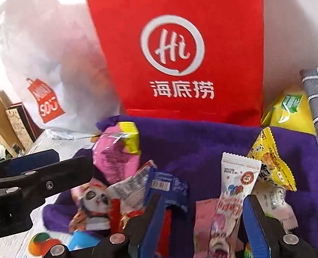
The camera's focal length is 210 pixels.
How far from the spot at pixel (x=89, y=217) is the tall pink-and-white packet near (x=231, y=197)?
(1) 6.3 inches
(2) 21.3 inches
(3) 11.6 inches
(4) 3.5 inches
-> 1
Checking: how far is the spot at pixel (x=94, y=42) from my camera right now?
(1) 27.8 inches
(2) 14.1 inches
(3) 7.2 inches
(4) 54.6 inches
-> 2
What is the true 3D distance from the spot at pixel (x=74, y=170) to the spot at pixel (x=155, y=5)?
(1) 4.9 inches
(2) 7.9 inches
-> 2
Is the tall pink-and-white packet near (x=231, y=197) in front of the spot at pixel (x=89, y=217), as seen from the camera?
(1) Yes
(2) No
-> 1
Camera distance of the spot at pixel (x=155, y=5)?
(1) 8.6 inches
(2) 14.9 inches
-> 1
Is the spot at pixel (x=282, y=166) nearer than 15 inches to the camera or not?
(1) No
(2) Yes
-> 2
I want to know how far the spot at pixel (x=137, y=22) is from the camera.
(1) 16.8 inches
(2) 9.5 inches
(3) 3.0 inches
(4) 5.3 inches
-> 2
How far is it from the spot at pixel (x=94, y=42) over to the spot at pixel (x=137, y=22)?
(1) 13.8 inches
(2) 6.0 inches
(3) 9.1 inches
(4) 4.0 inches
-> 2
